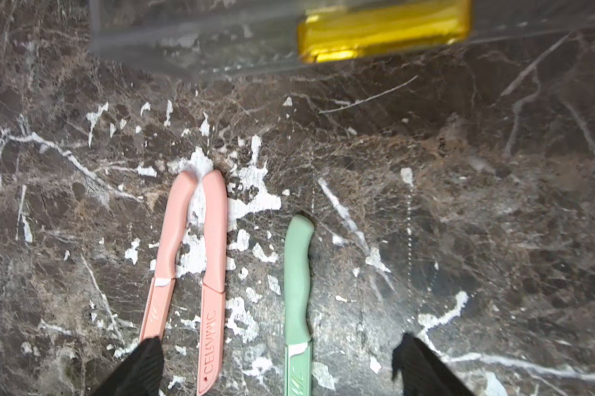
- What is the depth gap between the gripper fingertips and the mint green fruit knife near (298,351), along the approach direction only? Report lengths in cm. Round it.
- About 9 centimetres
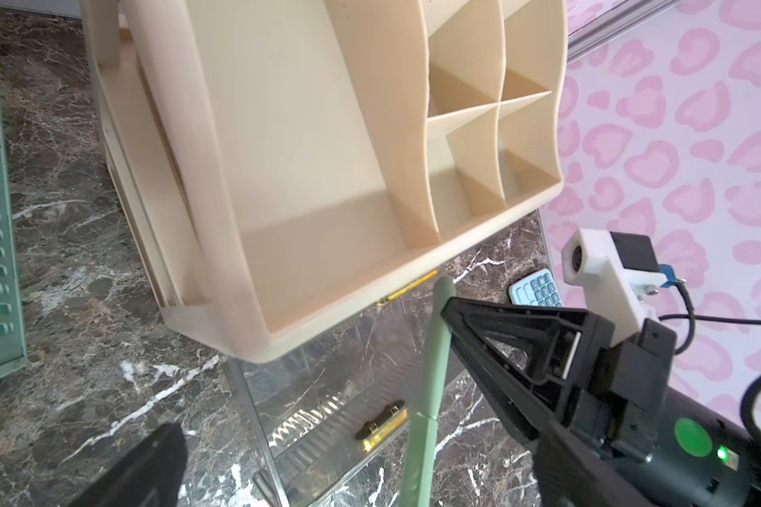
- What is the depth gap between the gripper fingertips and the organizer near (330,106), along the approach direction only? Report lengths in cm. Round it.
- About 11 centimetres
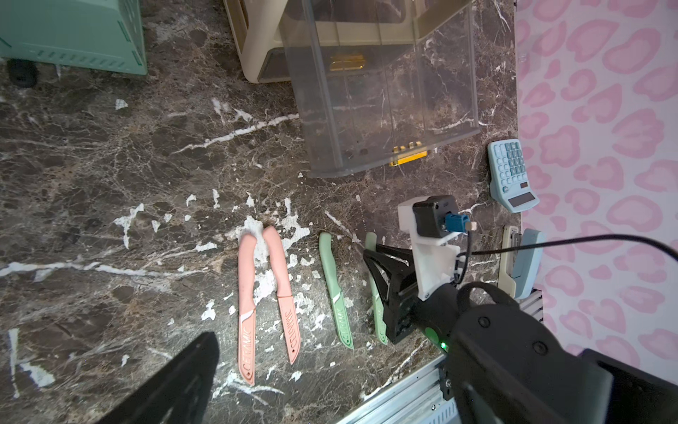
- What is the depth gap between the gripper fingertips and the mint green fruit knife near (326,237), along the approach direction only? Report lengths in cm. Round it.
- About 21 centimetres
